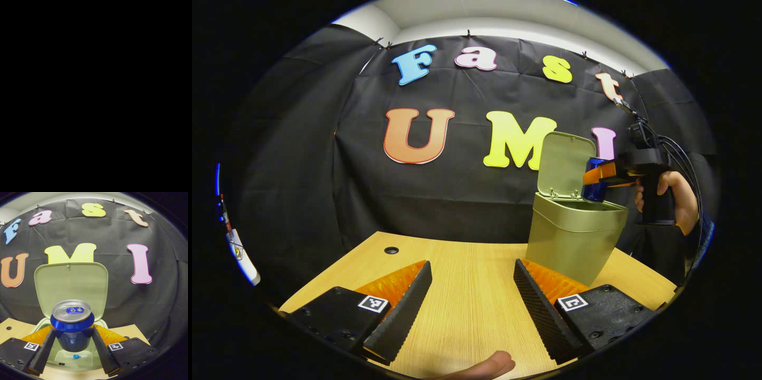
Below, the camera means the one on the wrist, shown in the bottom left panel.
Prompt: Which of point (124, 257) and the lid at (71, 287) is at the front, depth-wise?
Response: The lid at (71, 287)

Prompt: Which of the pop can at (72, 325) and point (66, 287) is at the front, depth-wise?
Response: The pop can at (72, 325)

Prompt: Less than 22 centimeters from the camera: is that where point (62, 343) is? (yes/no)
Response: Yes

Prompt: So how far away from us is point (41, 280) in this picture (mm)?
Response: 181 millimeters

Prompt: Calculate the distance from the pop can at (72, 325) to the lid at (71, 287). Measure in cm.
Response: 12.8 centimeters

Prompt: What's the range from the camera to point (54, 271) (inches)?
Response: 7.1 inches

